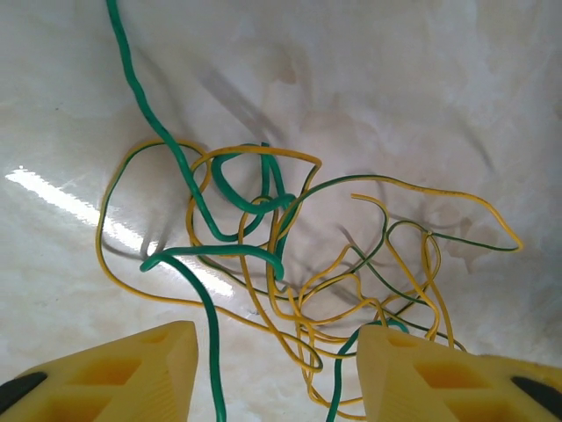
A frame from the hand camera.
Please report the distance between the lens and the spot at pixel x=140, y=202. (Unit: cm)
12.5
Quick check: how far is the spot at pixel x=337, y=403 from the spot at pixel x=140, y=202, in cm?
17.3
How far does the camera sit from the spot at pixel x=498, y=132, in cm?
16.2
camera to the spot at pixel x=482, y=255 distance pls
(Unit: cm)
20.3
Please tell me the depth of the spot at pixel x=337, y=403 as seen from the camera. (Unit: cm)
21.2
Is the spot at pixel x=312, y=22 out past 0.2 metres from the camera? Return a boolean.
false
